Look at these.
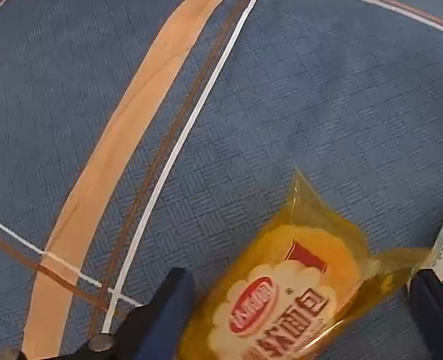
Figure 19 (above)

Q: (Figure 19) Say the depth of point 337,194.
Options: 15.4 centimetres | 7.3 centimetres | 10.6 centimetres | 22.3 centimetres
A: 15.4 centimetres
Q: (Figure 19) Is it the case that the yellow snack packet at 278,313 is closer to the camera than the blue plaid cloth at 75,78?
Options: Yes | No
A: Yes
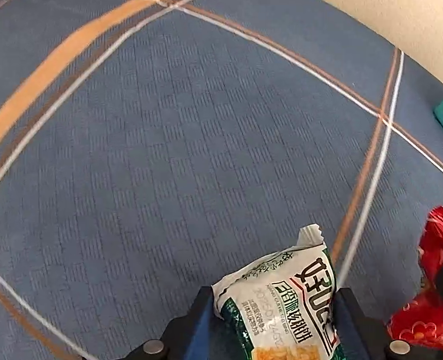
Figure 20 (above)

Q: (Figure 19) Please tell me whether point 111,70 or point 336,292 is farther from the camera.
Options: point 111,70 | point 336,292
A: point 111,70
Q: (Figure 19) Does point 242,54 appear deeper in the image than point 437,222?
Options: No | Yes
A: Yes
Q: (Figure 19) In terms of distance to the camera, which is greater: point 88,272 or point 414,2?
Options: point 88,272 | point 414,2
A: point 414,2
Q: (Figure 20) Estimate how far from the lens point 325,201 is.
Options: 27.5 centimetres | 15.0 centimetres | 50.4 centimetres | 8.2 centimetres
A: 15.0 centimetres
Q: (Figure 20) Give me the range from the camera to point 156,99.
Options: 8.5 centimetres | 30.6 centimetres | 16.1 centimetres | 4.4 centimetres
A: 16.1 centimetres
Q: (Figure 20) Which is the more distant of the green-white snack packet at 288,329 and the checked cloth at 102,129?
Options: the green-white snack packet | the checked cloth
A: the checked cloth
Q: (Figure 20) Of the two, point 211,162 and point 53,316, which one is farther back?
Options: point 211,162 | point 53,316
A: point 211,162
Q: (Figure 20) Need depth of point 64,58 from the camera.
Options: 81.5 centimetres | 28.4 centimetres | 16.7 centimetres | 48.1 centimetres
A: 16.7 centimetres
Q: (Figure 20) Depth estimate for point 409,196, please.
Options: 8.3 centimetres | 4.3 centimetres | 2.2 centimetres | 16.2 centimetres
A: 16.2 centimetres
